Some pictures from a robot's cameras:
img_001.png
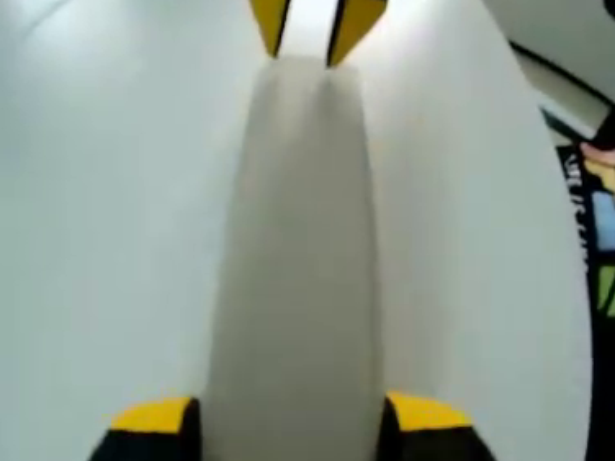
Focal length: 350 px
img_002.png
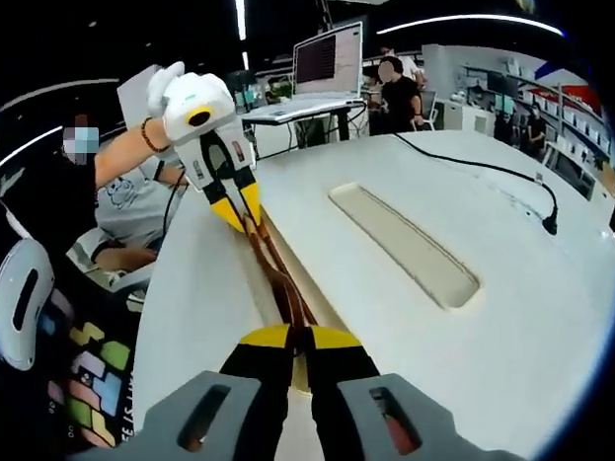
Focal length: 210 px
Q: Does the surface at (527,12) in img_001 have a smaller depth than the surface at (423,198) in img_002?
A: no
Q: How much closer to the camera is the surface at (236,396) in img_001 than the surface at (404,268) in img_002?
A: 3.7in
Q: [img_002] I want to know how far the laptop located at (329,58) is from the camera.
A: 18.0in
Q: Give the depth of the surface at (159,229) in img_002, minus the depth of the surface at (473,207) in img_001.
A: 17.6in
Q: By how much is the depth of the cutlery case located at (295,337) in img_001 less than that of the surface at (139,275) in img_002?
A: 9.5in
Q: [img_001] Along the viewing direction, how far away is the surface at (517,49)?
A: 75.2in
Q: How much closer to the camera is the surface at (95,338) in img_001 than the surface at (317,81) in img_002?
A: 16.2in
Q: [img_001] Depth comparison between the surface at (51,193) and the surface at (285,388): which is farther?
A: the surface at (51,193)
